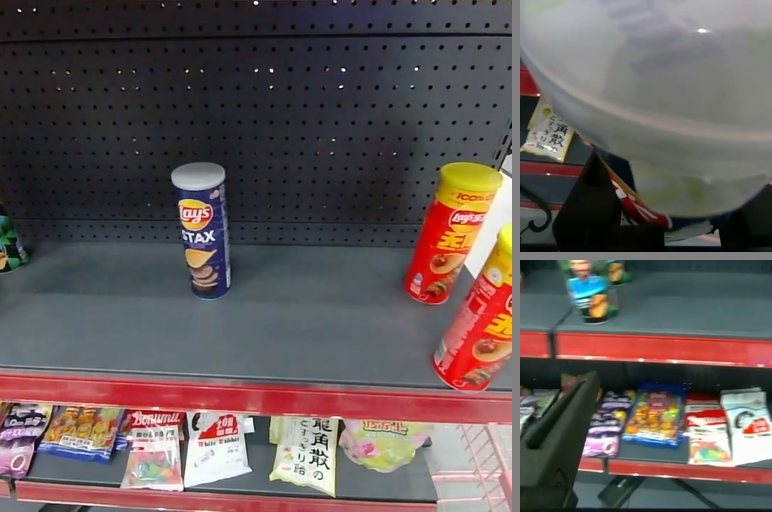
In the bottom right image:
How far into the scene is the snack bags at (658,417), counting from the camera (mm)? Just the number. 696
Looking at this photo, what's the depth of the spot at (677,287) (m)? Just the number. 0.48
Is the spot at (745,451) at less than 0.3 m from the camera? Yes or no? no
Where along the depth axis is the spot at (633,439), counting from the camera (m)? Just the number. 0.66
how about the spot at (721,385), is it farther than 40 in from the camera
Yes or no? no
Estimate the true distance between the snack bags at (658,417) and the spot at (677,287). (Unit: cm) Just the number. 37
